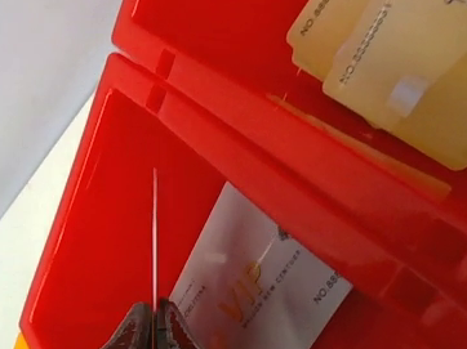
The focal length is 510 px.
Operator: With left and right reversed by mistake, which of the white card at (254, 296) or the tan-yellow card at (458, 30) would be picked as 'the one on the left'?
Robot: the tan-yellow card
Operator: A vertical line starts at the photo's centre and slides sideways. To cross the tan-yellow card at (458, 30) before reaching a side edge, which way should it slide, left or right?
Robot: right
